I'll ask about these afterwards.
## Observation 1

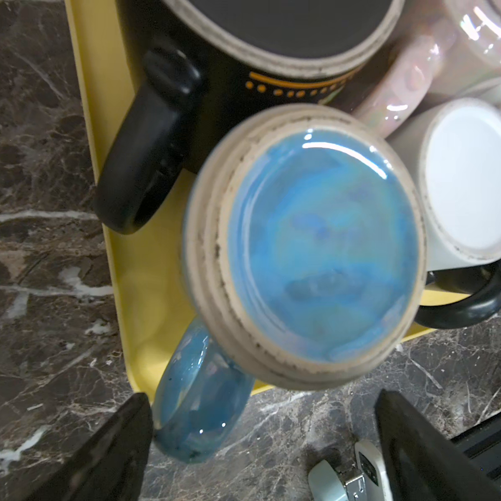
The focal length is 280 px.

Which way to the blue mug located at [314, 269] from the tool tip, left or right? right
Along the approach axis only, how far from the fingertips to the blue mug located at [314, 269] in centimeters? 1.1
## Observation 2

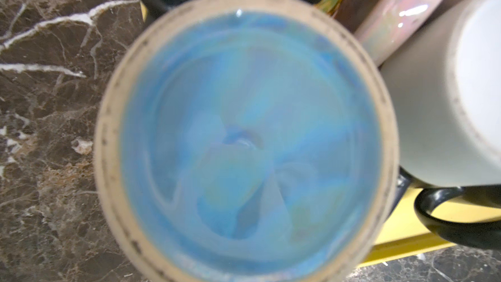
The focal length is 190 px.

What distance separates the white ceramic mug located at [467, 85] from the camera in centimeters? 6.4
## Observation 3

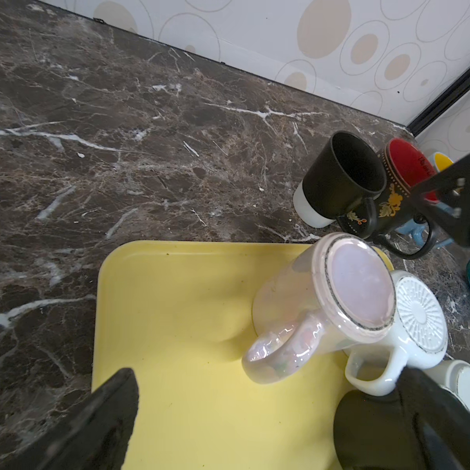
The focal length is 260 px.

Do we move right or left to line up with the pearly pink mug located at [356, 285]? right
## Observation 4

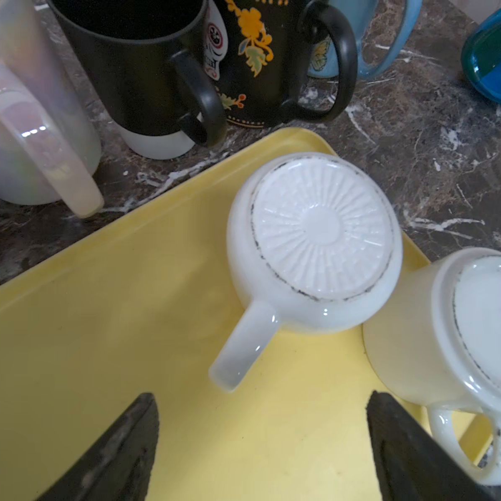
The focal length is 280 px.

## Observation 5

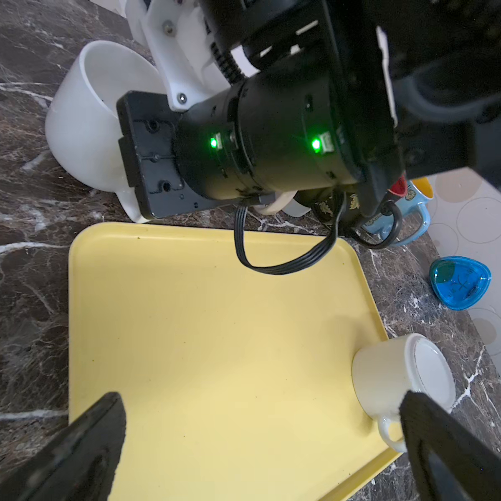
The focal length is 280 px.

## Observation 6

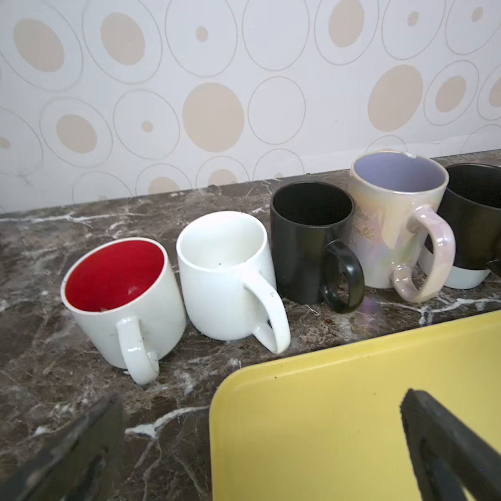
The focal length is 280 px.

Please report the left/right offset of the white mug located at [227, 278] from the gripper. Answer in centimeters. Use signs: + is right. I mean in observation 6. -2.7
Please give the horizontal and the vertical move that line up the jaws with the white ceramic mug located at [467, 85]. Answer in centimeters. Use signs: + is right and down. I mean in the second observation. (7.3, -8.2)
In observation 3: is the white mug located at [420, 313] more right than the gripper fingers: Yes
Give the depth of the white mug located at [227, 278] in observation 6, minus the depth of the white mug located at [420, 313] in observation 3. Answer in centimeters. -4.4
